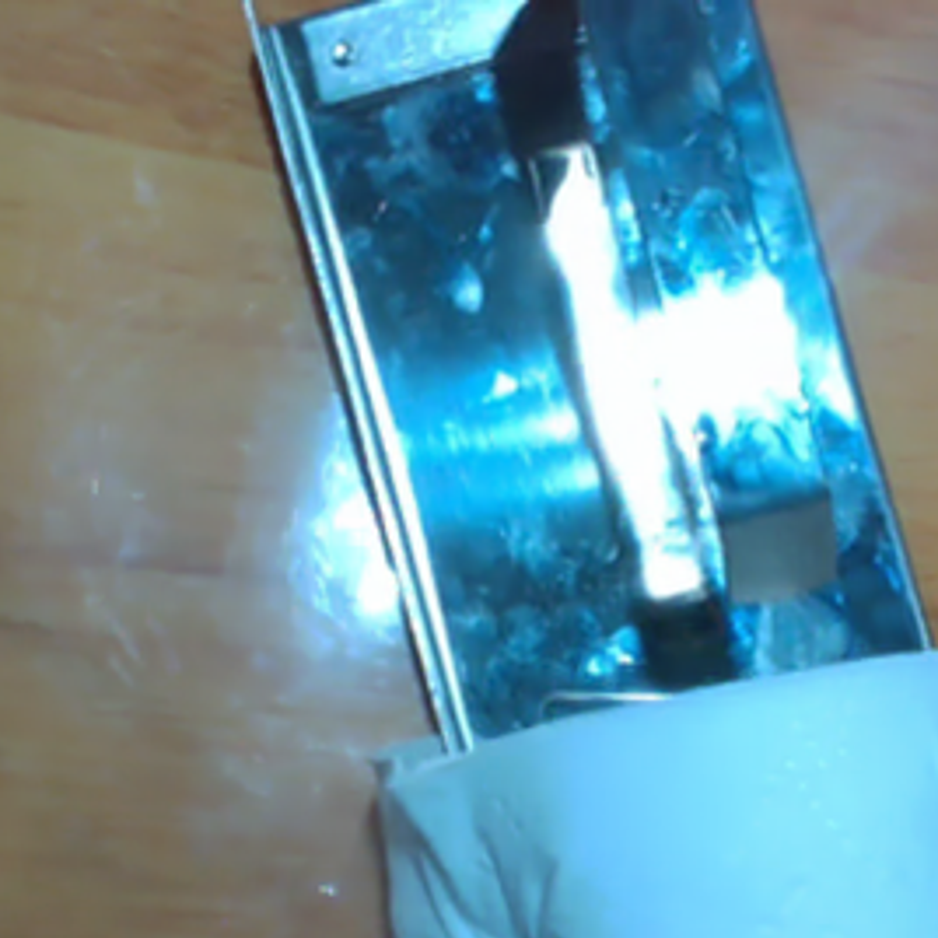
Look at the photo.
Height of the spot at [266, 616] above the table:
0.0 cm
